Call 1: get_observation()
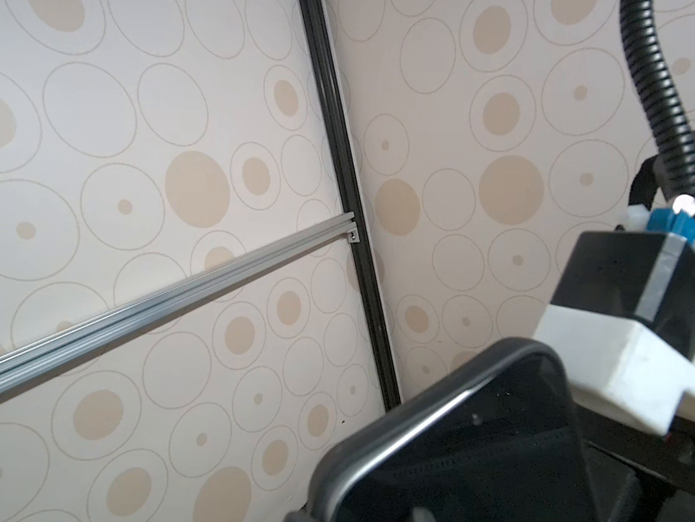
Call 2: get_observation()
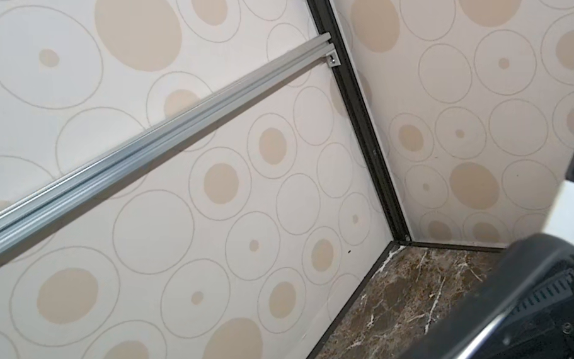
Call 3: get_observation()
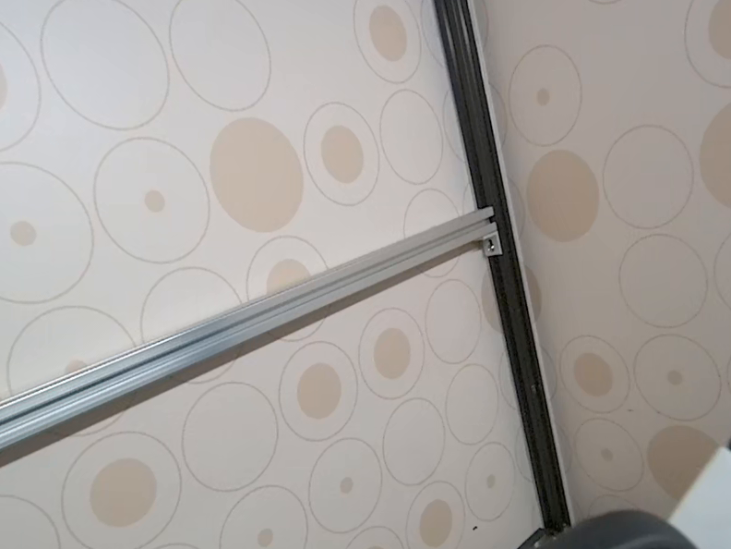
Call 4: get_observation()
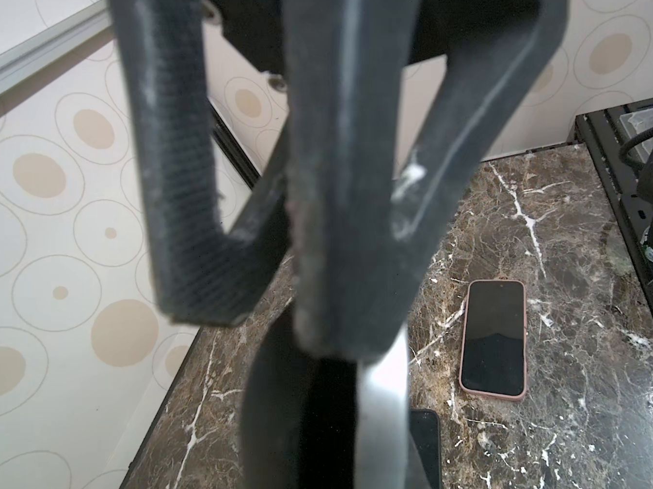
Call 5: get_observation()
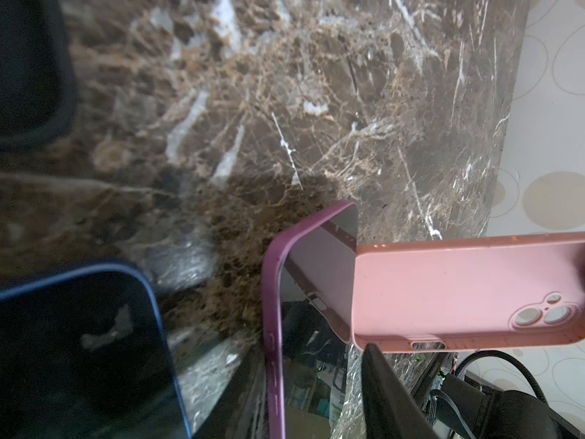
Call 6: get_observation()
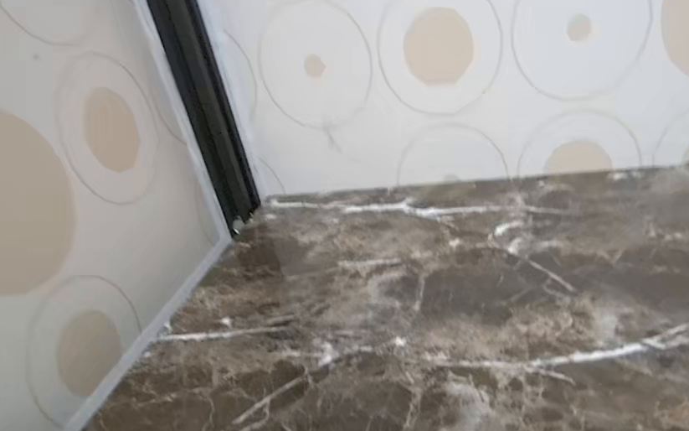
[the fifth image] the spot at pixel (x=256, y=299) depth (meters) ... 0.112
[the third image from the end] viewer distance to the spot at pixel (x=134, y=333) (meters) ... 0.611
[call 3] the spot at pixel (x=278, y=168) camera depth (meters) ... 0.679
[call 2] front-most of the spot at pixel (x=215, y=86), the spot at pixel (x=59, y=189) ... spot at pixel (x=59, y=189)
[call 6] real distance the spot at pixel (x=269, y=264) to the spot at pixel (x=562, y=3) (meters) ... 0.294
